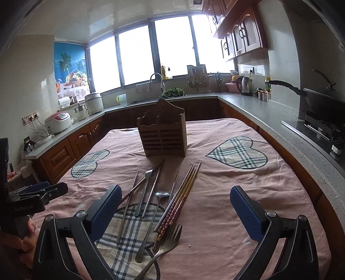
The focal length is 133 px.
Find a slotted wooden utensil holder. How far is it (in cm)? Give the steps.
Position in the image: (163, 133)
Edges: (159, 99), (163, 156)
Apparent size = √((163 − 159)² + (156 − 99)²) = 57 px
Physical size ≈ 19.2 cm
Distance from the camera = focal length × physical size / apparent size = 133 × 19.2 / 57 = 44.8 cm
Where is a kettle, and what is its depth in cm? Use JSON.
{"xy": [244, 86], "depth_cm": 125.6}
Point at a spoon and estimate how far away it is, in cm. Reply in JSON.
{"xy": [161, 195], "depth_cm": 28.8}
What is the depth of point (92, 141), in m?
1.302
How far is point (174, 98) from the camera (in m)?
1.421
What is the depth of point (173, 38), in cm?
164.1
